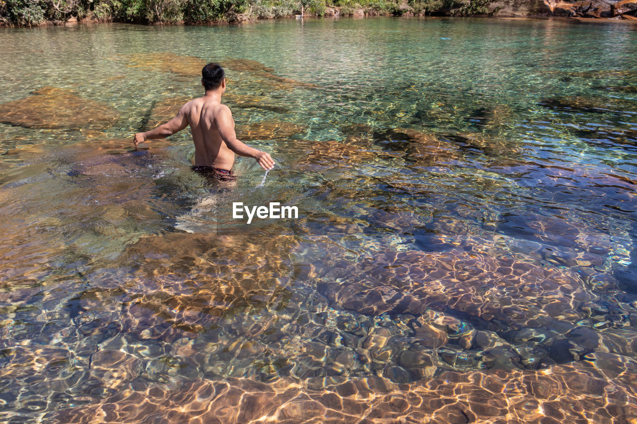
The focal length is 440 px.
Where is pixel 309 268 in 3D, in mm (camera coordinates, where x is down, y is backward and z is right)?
(490, -3800, -78)

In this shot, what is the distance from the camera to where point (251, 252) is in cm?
400

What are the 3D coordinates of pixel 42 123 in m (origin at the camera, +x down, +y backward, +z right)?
(-1.61, -7.83, -4.97)

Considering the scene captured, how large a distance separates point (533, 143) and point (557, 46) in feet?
48.5

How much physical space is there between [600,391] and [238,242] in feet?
9.86

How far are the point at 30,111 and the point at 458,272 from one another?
8582 mm

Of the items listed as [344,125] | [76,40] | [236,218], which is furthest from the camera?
[76,40]

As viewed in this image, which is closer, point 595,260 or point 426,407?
point 426,407

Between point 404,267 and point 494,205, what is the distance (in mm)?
1831

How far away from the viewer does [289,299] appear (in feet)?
11.2

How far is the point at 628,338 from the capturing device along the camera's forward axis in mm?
3056

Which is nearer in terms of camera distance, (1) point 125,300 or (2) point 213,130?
(1) point 125,300

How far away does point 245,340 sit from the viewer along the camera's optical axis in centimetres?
299

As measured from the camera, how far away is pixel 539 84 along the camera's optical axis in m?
11.6

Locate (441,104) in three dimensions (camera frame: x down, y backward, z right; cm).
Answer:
(-237, -957, 271)

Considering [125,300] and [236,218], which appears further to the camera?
[236,218]

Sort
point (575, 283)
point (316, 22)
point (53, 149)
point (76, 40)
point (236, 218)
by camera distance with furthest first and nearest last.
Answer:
point (316, 22)
point (76, 40)
point (53, 149)
point (236, 218)
point (575, 283)

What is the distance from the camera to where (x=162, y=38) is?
2049cm

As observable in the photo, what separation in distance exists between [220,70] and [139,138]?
1.35 m

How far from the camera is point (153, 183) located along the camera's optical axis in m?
5.33

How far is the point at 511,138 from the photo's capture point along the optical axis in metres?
7.38

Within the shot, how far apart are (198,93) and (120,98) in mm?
1717

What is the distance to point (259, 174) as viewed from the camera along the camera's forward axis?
5.73 metres
